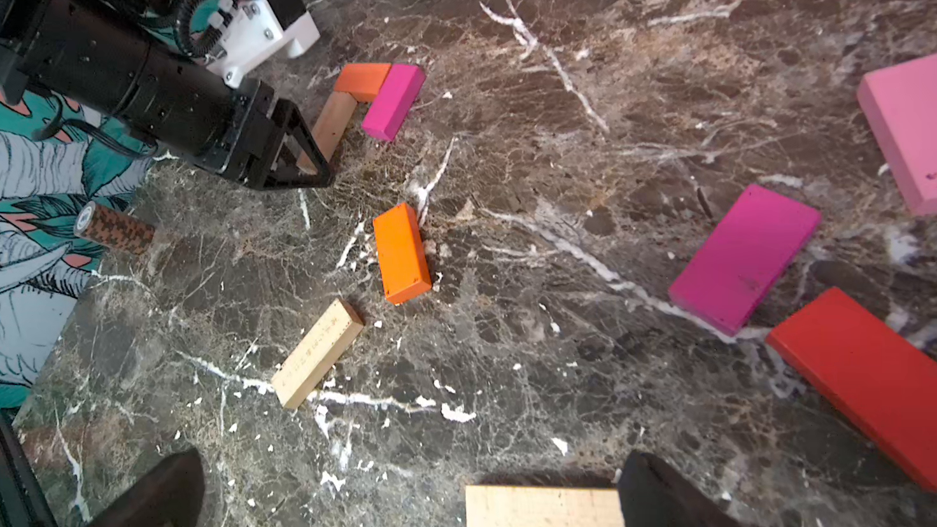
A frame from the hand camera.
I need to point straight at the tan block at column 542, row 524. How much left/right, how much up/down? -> Shift it 60 mm to the right and 108 mm down.
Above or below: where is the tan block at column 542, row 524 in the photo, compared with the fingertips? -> In the photo, the tan block at column 542, row 524 is below the fingertips.
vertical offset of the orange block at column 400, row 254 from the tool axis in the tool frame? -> In gripper coordinates, the vertical correction needed to align with the orange block at column 400, row 254 is 56 mm down.
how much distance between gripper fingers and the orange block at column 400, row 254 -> Close to 198 mm.
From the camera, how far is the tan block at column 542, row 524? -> That's 192 mm.
